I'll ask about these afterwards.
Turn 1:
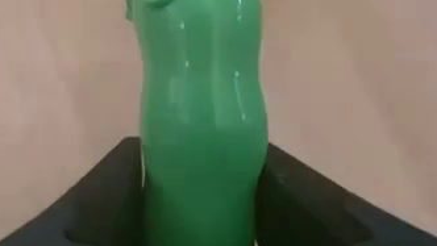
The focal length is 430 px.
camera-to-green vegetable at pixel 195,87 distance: 8 cm.
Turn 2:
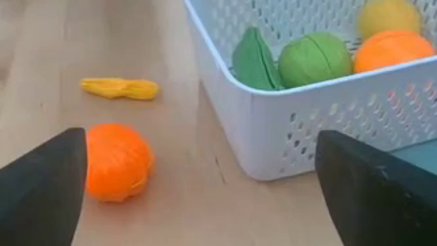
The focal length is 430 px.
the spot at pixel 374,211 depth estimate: 9 cm.
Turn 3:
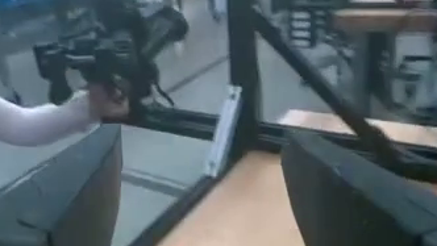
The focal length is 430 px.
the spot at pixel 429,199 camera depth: 8 cm.
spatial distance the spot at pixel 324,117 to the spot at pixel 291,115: 6 cm.
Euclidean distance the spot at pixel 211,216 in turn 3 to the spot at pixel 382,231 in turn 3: 51 cm.
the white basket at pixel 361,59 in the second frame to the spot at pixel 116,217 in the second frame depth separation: 4 cm.
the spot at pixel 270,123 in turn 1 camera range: 21 cm.
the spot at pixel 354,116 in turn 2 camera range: 25 cm.
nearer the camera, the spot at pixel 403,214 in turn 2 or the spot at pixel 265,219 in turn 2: The spot at pixel 403,214 in turn 2.
